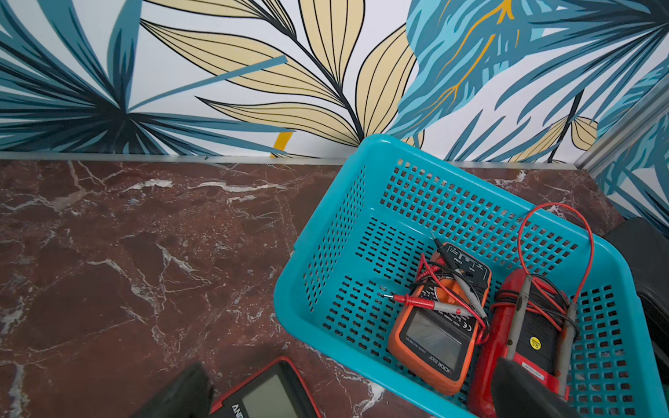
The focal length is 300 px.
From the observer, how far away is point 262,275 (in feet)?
1.202

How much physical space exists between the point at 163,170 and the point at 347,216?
268mm

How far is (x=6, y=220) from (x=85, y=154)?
0.115 metres

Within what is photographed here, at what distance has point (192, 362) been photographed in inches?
12.00

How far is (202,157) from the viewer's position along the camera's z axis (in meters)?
0.472

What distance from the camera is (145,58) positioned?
360 mm

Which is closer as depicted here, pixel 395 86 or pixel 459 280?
pixel 459 280

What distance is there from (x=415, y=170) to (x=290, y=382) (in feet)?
0.896

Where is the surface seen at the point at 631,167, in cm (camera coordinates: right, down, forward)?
(62.2, -8.1, 58.1)

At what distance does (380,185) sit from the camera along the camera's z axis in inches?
16.45

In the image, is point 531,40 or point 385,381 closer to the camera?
point 385,381

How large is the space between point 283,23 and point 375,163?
0.193 m

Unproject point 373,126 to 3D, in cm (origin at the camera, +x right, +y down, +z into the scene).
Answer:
(6.6, -12.8, 48.9)

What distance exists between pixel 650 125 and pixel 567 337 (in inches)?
20.36

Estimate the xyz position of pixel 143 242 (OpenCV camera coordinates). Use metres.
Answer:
(-0.226, 0.037, 0.366)

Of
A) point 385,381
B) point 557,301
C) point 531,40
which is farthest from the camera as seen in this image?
point 531,40

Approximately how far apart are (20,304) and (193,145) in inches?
9.97

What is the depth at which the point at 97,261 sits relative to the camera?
1.134 feet

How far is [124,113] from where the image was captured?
1.335 ft

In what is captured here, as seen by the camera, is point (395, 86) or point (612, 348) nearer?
point (612, 348)

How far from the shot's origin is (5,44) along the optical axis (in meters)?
0.331

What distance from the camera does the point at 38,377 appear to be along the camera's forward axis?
0.281 m

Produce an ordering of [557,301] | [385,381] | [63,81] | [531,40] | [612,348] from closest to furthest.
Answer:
[385,381]
[612,348]
[557,301]
[63,81]
[531,40]
